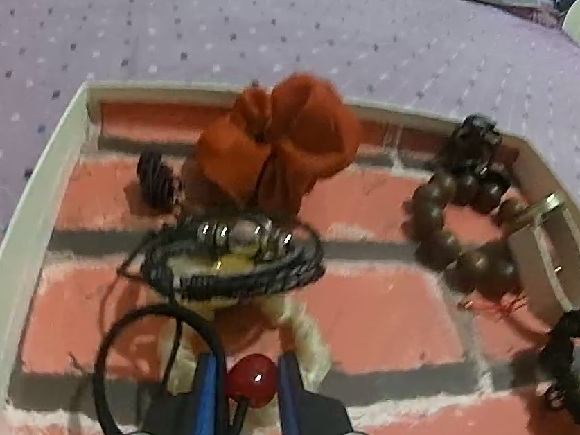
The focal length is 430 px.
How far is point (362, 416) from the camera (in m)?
0.156
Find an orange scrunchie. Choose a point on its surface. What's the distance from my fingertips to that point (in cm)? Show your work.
Where the fingertips would meet: pixel (242, 362), depth ≈ 13.1 cm
Orange scrunchie: pixel (283, 139), depth ≈ 19.7 cm
Ahead = object depth - fingertip depth = 19.7 - 13.1 = 6.6 cm
Right of the fingertips ≈ 1.9 cm
Down from the fingertips ≈ -8.8 cm
Distance = sqrt(ahead^2 + right^2 + down^2) = sqrt(6.6^2 + 1.9^2 + (-8.8)^2) = 11.2 cm
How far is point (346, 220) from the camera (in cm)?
23.1
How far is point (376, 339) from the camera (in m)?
0.181
